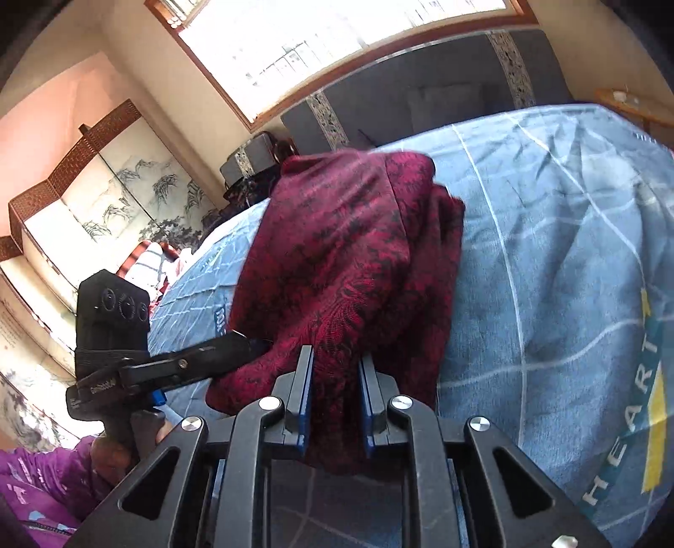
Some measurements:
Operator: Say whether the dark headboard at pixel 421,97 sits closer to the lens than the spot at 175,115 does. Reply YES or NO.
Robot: YES
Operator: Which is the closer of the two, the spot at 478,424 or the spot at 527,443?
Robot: spot at 478,424
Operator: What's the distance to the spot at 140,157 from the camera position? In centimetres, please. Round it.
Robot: 150
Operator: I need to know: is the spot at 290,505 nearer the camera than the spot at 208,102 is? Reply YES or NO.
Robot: YES
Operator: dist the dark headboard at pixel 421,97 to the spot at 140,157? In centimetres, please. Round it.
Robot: 210
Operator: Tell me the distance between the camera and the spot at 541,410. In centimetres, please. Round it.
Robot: 10
